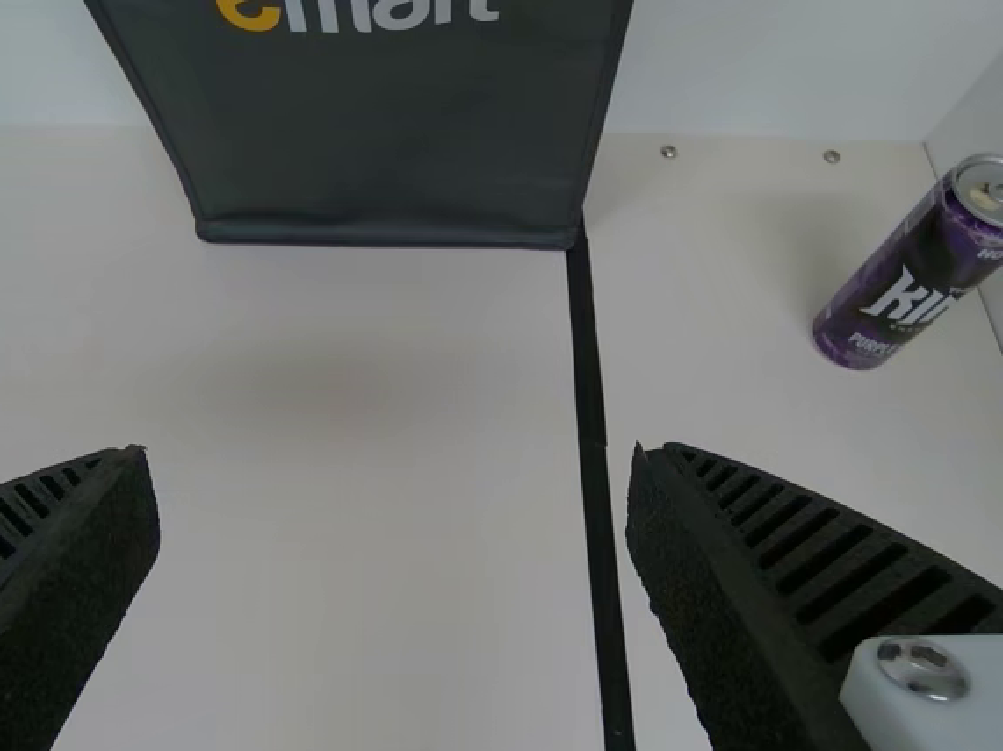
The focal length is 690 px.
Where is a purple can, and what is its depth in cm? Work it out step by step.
Location: (916, 272)
Edge pixels: (891, 235), (958, 297)
Apparent span = sqrt((958 - 891)^2 + (297 - 235)^2) = 91 px
Real span: about 5.3 cm
Depth = focal length * real span / apparent span = 690 * 5.3 / 91 = 40.2 cm
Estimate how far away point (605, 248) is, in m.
0.54
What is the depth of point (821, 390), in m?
0.49
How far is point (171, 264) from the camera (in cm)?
52.8
